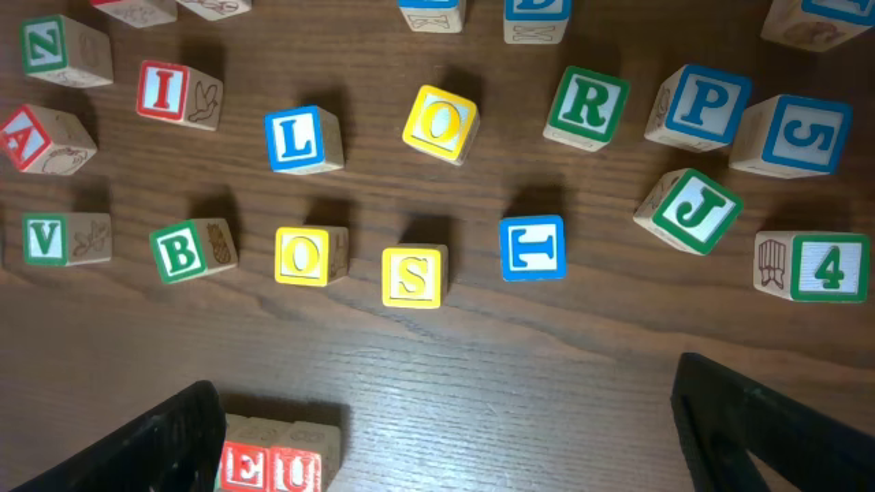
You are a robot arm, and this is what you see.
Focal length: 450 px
**From the camera's perspective, should a hand pushing the wooden block seen at <64, 48> sideways toward the gripper start on its left or right side?**
Left.

**Would you need to subtract from the wooden cube seen at <181, 94>'s x-coordinate to reach the centre's x?**
No.

**Does dragging the wooden block seen at <64, 48> rightward take it away from the middle of the image?**
No.

**Were the wooden cube seen at <181, 94> exchanged with an item placed at the very middle of the picture, in which direction, right or left, would the item be carried?**
Left.

